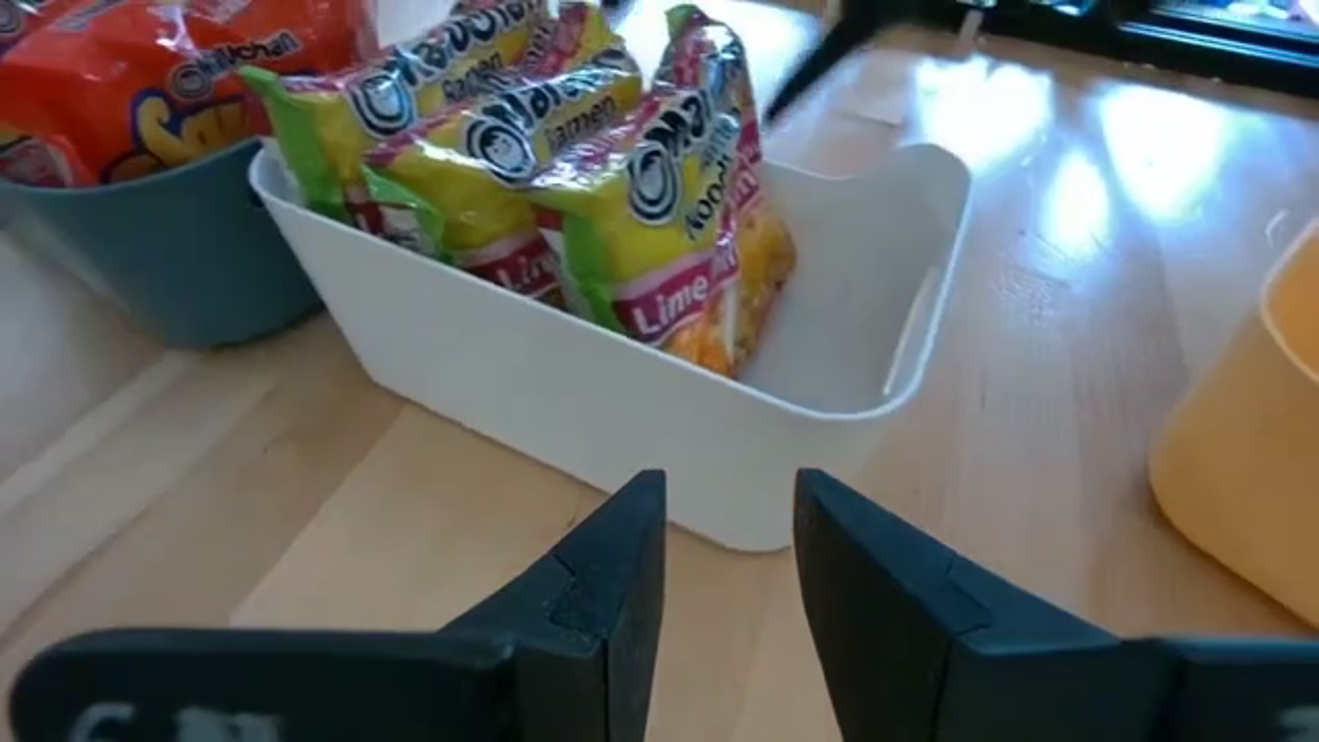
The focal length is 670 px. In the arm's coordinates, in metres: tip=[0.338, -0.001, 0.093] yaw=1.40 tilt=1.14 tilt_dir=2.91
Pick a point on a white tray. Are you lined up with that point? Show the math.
White tray: pixel (619, 392)
Going straight down, the gripper lands at: (662, 708)
Gap right in the picture ≈ -0.018 m
Gap up in the picture ≈ 0.057 m
Picture right, in the arm's axes = (cos(yaw), sin(yaw)) = (cos(1.40), sin(1.40)) = (0.170, 0.985)
Picture up, in the arm's axes = (-sin(yaw), cos(yaw)) = (-0.985, 0.170)
Move = gap right × picture right + gap up × picture up = -0.018 × (0.170, 0.985) + 0.057 × (-0.985, 0.170) = (-0.059, -0.008) m
New position = tip + move = (0.338, -0.001) + (-0.059, -0.008) = (0.279, -0.009) m
Distance to move = √((-0.059)² + (-0.008)²) = 0.060 m
Lined up (within 0.02 m)? 0.060 ≥ 0.02, so no
